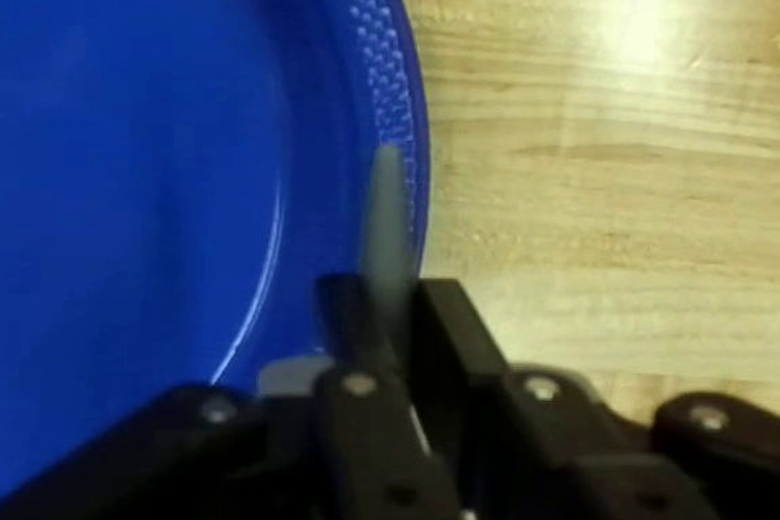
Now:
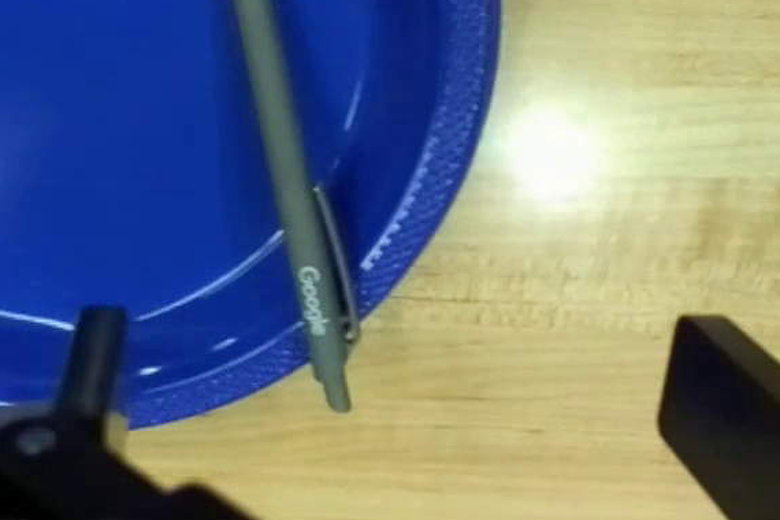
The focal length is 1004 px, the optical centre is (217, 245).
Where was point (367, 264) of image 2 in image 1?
hidden
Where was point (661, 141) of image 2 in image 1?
[593, 329]
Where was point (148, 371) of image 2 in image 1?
out of view
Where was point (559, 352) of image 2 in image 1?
out of view
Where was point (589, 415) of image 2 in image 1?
out of view
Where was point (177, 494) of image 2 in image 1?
on the gripper
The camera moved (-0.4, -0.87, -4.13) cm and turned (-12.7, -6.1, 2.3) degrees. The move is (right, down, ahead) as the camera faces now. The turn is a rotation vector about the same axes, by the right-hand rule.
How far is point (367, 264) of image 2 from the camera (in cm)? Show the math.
Same point in image 1: hidden, so can't triangulate
Depth ≈ 27.3 cm
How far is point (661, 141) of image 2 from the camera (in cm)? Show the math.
Same point in image 1: (593, 329)
Lens distortion: small
With the camera's turn undone = (593, 329) rotated by (12.7, 6.1, -2.3) degrees = (723, 86)
Parallax in x = 723 − 661 = 62 px
Pixels from centre = 723 − 217 = 506 px
Depth = (focal length × move right − pixels from centre × move ahead) / parallax = (1004 × (-0.4) − 506 × (-4.13)) / 62 = (-401.6 − (-2089.78)) / 62 = 1688.18 / 62 = 27.2 cm
